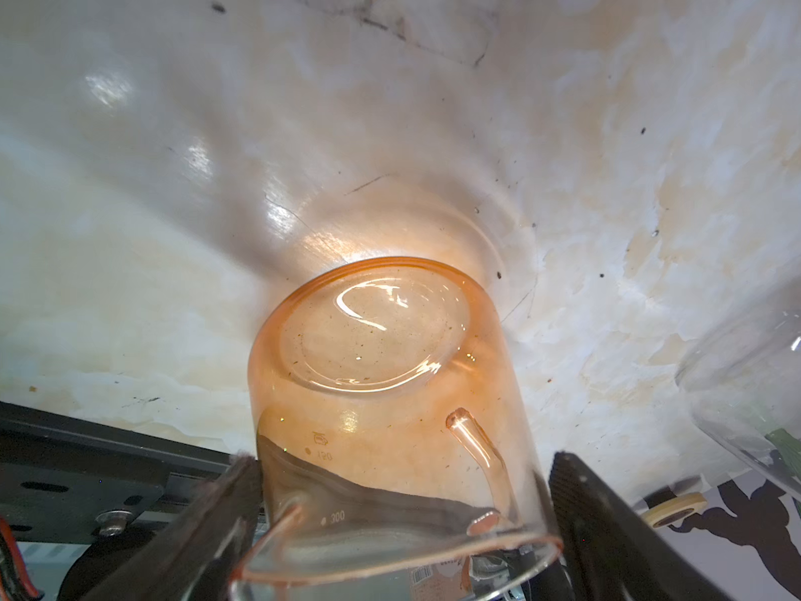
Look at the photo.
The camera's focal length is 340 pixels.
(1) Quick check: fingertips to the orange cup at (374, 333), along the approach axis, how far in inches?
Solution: Approx. 2.2 inches.
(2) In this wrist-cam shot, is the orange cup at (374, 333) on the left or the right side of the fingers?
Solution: left
